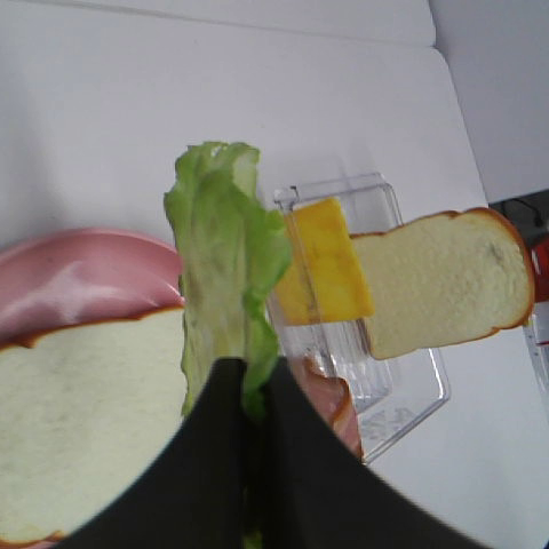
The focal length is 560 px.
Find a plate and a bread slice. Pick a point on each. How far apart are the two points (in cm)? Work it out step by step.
Plate: pixel (80, 275), depth ~ 31.6 cm
Bread slice: pixel (448, 275), depth ~ 43.6 cm
Difference across the image ~ 24.9 cm
Depth difference = 43.6 - 31.6 = 12.0 cm
Distance = sqrt(difference across the image**2 + depth difference**2) = sqrt(24.9**2 + 12.0**2) = 27.6 cm
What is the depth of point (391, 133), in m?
0.59
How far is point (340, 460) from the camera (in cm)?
7.8
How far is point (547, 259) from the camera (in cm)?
206.1
